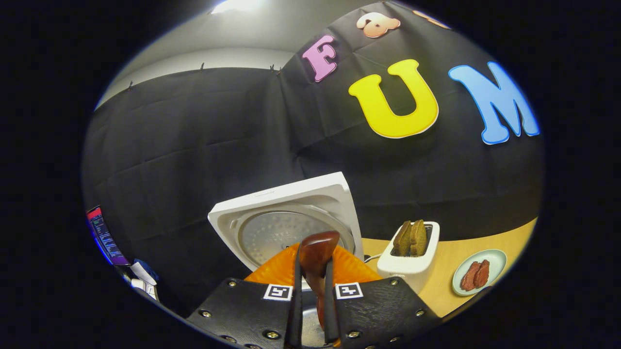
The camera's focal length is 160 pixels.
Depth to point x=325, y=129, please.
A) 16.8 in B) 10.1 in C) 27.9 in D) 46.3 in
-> C)
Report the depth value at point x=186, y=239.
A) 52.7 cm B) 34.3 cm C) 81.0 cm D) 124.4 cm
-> A)
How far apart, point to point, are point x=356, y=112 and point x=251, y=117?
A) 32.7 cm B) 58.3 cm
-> B)
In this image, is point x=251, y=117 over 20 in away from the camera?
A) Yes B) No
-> A)
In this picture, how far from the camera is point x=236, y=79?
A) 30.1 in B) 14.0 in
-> A)
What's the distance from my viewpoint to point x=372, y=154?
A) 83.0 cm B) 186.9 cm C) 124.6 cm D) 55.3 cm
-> D)
